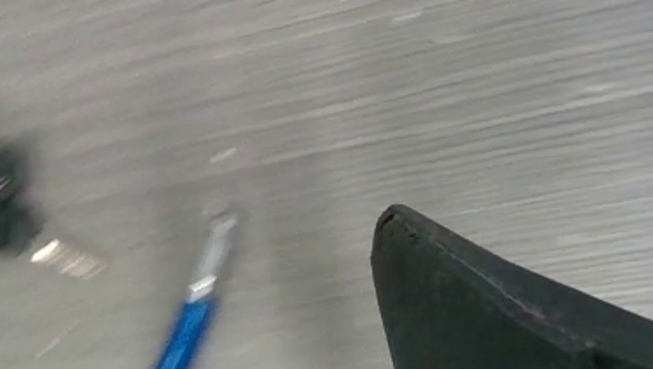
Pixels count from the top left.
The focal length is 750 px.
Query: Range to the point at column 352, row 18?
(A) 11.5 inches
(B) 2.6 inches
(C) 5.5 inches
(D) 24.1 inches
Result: A
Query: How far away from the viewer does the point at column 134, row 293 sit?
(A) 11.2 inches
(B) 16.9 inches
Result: A
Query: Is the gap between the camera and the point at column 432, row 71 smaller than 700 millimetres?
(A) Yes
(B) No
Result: A
